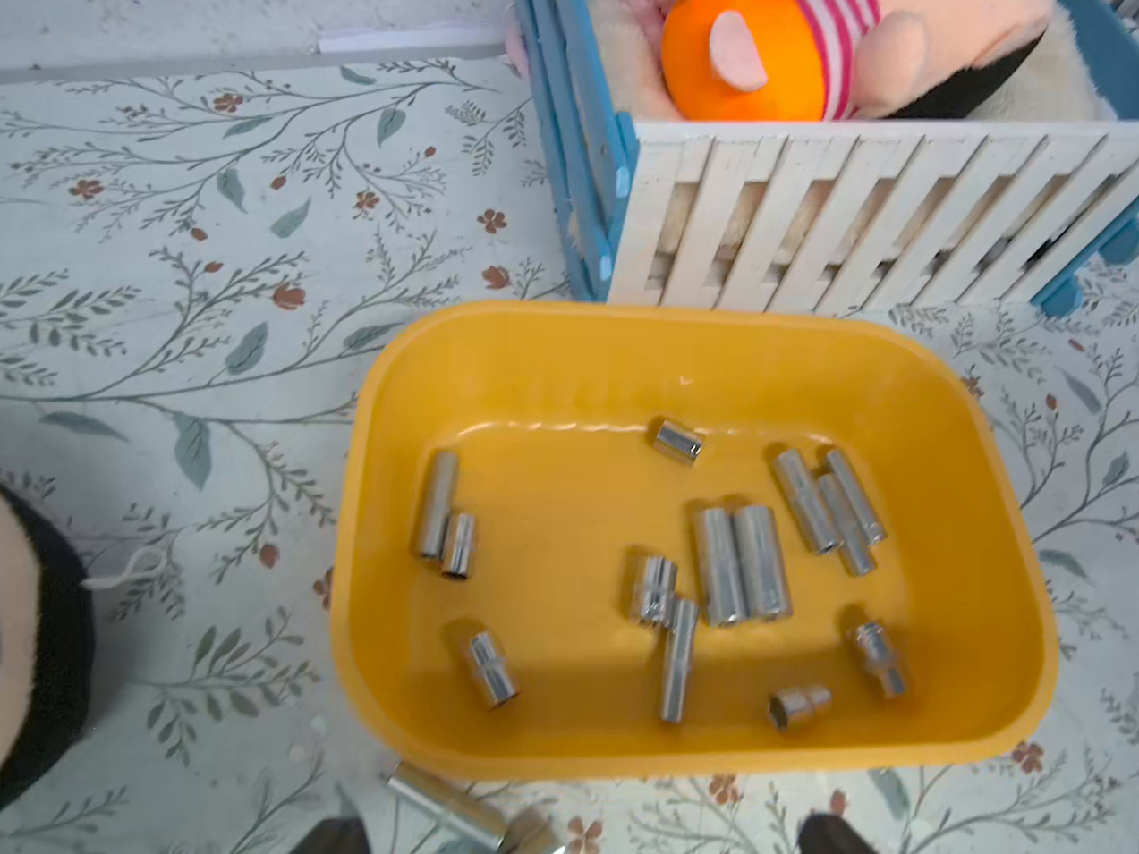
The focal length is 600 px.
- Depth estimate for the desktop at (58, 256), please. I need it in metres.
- I'd say 0.293 m.
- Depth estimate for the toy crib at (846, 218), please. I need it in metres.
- I'd say 0.272 m.
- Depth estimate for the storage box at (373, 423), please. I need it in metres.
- I'd say 0.212 m.
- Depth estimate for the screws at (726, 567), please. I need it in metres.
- I'd say 0.255 m.
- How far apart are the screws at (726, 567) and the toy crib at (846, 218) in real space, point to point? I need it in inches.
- Just about 6.3 in.
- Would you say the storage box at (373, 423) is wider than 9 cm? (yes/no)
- yes
